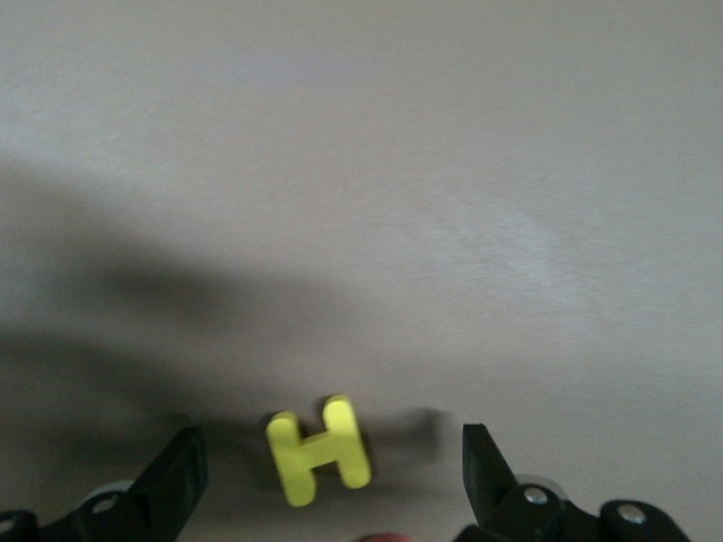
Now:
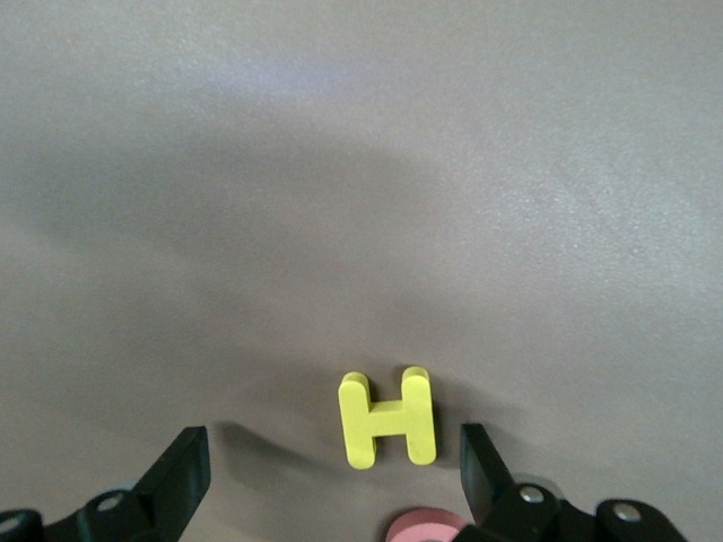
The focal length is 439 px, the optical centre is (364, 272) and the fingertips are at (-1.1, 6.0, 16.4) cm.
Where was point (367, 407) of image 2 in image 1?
[297, 439]
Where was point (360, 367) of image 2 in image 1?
[285, 406]
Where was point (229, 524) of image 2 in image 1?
out of view
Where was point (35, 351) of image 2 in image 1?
out of view
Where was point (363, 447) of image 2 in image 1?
[299, 482]
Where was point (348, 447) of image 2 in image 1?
[285, 484]
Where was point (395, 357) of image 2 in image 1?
[316, 391]
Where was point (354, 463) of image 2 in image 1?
[293, 500]
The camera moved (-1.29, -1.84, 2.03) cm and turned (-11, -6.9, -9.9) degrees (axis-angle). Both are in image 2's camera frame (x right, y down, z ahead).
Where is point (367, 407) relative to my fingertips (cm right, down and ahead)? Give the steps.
In image 1: (297, 439)
Lens distortion: small
Without the rotation = (297, 439) rotated by (11, 6.9, 9.9) degrees = (333, 338)
Disparity in y = 338 - 407 = -69 px
Pixels from centre = 338 - 272 = 66 px
Depth = (focal length × move down - pixels from centre × move ahead) / disparity = (439 × (-1.84) - 66 × 2.03) / (-69) = (-807.76 - 133.98) / (-69) = -941.74 / (-69) = 13.6 cm
Right of the camera = (x - centre x) × depth / focal length = (367 - 364) × 13.6 / 439 = 0.1 cm
Down from the camera = (y - centre y) × depth / focal length = (407 - 272) × 13.6 / 439 = 4.2 cm
Offset = (right, down, depth) - fingertips = (0.1, 4.2, 13.6) - (-1.1, 6.0, 16.4) = (1.2, -1.8, -2.8) cm
Between the fingers? no
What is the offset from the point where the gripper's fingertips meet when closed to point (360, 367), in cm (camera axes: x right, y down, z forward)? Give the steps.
In image 1: (285, 406)
Lens distortion: small
Without the rotation = (285, 406) rotated by (11, 6.9, 9.9) degrees = (327, 307)
Disparity in y = 307 - 367 = -60 px
Pixels from centre = 307 - 272 = 35 px
Depth = (focal length × move down - pixels from centre × move ahead) / disparity = (439 × (-1.84) - 35 × 2.03) / (-60) = (-807.76 - 71.05) / (-60) = -878.81 / (-60) = 14.6 cm
Right of the camera = (x - centre x) × depth / focal length = (360 - 364) × 14.6 / 439 = -0.1 cm
Down from the camera = (y - centre y) × depth / focal length = (367 - 272) × 14.6 / 439 = 3.2 cm
Offset = (right, down, depth) - fingertips = (-0.1, 3.2, 14.6) - (-1.1, 6.0, 16.4) = (1.0, -2.8, -1.8) cm
Between the fingers? no
